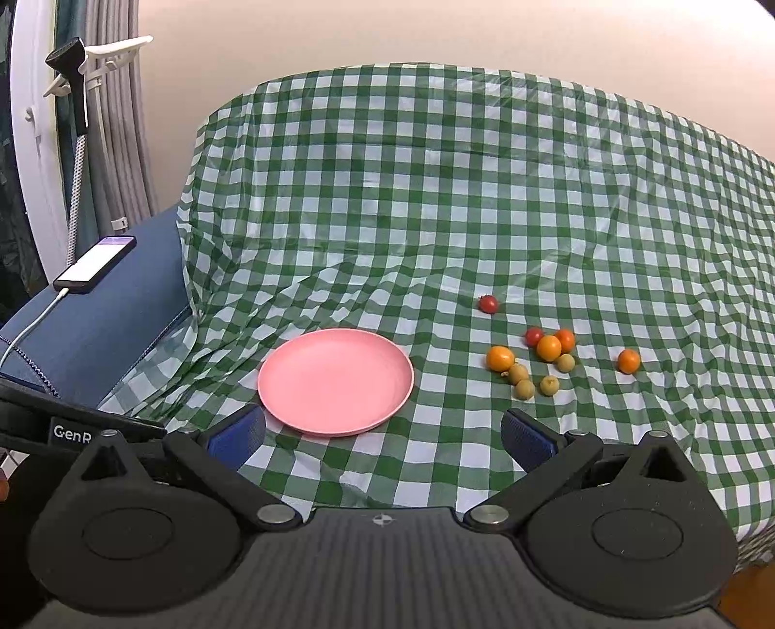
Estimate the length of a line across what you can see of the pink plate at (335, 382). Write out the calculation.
True size: about 19.8 cm
Edge pixels: (258, 393), (413, 372)
Apparent size = sqrt((413 - 258)^2 + (393 - 372)^2) = 156 px
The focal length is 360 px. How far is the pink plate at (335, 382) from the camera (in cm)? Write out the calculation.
Depth = focal length * true size / apparent size = 360 * 19.8 / 156 = 45.7 cm
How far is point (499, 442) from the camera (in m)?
0.384
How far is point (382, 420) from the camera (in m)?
0.394
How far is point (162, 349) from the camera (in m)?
0.459
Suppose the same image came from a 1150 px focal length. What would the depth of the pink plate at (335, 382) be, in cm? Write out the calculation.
Depth = focal length * true size / apparent size = 1150 * 19.8 / 156 = 146.0 cm
